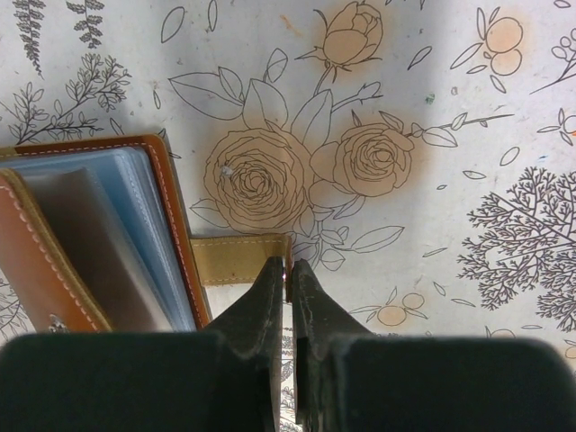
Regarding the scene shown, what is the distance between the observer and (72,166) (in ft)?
0.378

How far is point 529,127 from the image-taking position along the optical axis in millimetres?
123

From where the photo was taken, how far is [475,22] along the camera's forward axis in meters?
0.113

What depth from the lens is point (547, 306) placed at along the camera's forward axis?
5.91 inches

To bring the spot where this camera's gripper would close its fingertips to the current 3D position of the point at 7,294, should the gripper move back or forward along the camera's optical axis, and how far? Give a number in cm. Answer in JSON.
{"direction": "forward", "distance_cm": 2.7}

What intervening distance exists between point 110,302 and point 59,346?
103 millimetres

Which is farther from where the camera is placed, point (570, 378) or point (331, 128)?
point (331, 128)

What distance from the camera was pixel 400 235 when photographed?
0.471 ft

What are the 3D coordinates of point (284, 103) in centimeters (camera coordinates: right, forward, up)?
(-0.1, 12.8, 3.7)

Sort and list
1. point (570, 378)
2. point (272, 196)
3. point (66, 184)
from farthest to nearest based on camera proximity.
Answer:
point (272, 196) → point (66, 184) → point (570, 378)

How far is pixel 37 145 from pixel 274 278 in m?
0.100

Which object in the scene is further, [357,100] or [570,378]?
[357,100]

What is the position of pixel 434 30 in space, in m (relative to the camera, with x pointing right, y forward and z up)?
(0.043, 0.115, 0.055)

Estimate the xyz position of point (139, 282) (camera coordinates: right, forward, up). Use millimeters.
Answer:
(-52, 136, -23)

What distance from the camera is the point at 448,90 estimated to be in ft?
0.398

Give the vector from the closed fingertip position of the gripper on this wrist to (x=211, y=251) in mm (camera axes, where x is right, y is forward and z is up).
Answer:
(-30, 4, 6)

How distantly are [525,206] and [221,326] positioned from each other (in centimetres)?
11.3

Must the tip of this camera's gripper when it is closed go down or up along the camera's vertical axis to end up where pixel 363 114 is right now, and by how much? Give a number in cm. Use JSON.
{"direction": "up", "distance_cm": 5.3}

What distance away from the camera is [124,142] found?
0.448ft

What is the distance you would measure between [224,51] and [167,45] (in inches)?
0.73

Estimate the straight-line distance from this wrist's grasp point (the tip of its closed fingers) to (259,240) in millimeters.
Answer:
15

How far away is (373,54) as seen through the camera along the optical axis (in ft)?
0.391

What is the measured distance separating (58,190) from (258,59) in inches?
2.81

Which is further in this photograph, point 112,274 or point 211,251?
point 211,251

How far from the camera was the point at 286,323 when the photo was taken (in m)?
0.096

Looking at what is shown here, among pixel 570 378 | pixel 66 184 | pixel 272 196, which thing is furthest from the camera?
pixel 272 196

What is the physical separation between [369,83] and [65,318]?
0.121m
